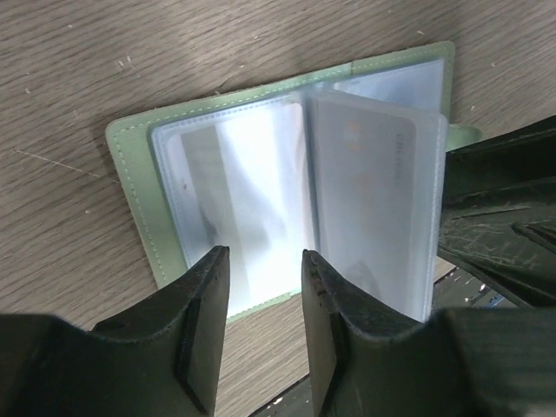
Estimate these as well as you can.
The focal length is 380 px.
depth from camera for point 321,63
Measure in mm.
154 mm
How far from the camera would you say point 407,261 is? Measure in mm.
132 mm
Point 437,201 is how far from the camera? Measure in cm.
11.9 cm
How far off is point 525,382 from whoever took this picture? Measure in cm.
3.0 cm
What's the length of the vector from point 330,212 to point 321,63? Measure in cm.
6.3 cm
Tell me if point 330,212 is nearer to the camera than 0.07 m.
No
